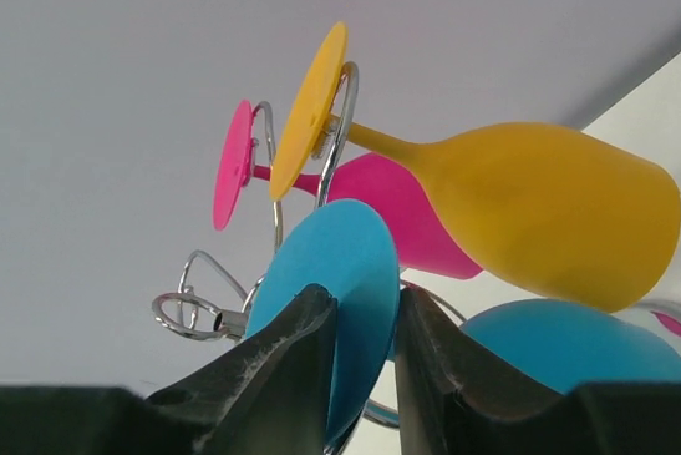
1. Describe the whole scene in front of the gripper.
Brightly coloured stemmed glasses in yellow, pink and blue hang on a shiny metal rack. The dark jaws of a gripper are around the base of a blue one in the foreground. The background is plain, in grey and off-white.
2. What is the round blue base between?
The two dark gripper jaws
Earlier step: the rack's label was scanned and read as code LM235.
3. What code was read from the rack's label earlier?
LM235
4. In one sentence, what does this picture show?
A gripper is reaching for one of several colourful stemmed glasses hanging on a metal rack.
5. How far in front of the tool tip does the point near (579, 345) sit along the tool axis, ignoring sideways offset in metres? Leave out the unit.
0.012
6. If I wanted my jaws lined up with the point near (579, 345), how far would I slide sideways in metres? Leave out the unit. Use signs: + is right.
0.079
